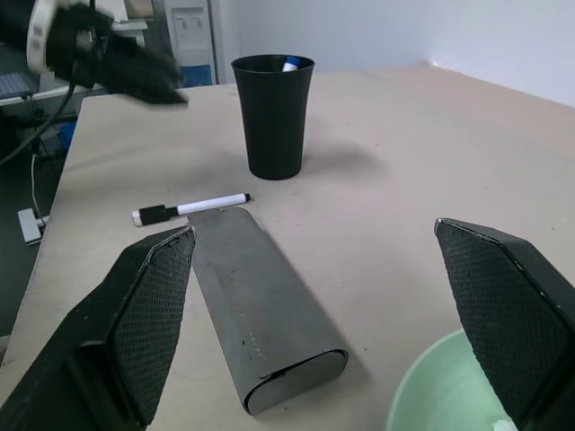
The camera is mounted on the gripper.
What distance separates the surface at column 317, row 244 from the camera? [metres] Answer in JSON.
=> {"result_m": 0.301}
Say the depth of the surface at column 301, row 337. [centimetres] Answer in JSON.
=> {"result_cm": 19.1}
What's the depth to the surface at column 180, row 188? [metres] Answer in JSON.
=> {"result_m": 0.384}
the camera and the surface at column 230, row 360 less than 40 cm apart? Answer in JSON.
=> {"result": true}
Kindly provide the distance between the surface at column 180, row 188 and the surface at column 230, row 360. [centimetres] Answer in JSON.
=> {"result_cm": 24.2}
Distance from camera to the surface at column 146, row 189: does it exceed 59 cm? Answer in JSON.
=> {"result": false}
